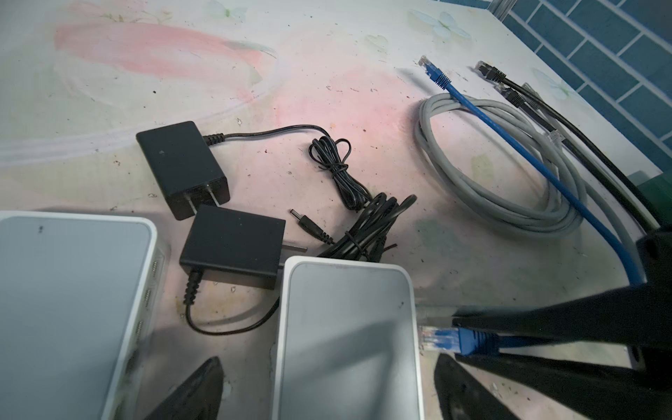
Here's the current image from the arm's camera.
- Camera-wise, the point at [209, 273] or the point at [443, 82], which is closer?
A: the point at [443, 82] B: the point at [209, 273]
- B
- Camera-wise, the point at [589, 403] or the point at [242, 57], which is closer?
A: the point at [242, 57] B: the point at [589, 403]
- B
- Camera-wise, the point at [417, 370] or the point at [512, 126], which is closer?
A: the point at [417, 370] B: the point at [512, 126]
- A
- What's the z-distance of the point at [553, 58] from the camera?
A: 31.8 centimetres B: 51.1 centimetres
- B
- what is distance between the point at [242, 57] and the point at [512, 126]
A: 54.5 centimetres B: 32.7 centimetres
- B
